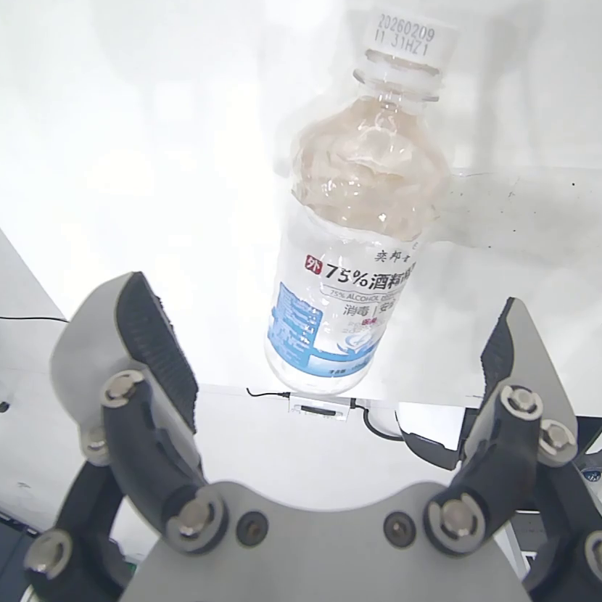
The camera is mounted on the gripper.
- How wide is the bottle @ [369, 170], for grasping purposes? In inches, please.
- Best guess: 2.3 inches.
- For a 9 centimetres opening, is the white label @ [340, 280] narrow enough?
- yes
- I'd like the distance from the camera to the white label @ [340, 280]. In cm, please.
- 14.1 centimetres or so.
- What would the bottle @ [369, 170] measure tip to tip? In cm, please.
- I'd put the bottle @ [369, 170] at 16.5 centimetres.
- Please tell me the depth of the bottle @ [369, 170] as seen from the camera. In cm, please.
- 12.5 centimetres.
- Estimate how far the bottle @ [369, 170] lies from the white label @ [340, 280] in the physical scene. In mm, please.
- Estimated: 44 millimetres.
